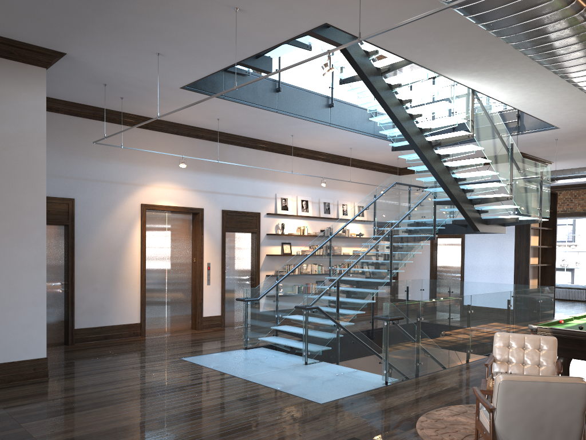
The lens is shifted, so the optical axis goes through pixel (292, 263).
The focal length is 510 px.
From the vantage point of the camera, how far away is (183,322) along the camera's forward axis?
37.0 ft

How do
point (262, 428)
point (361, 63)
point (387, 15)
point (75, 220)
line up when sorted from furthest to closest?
1. point (75, 220)
2. point (361, 63)
3. point (387, 15)
4. point (262, 428)

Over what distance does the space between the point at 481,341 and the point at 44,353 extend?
6778 mm

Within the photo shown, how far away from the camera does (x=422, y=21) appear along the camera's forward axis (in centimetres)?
575

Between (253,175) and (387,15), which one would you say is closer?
(387,15)

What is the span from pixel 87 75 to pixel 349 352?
6044 millimetres

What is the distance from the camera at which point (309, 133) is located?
37.2 ft

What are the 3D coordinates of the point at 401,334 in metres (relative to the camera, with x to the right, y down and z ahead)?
(1.50, 0.99, 7.01)

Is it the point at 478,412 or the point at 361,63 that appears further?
the point at 361,63

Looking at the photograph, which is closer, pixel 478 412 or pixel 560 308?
pixel 478 412

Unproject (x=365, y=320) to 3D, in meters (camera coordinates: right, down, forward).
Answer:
(1.64, 1.29, 11.51)

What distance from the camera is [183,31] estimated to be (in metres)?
6.07

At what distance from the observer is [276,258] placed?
499 inches

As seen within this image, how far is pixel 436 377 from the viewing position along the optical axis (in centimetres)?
724

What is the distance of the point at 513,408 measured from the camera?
153 inches

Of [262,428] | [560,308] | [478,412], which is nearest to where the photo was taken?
[478,412]

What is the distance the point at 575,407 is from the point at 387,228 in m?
5.86

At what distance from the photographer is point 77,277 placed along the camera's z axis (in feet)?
30.9

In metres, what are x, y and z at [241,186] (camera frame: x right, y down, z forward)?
(-1.20, -1.80, 11.90)

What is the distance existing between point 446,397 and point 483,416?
6.63 ft

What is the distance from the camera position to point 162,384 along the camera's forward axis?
6705 millimetres

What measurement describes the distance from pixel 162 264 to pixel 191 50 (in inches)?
208

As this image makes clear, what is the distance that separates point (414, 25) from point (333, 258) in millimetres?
5493
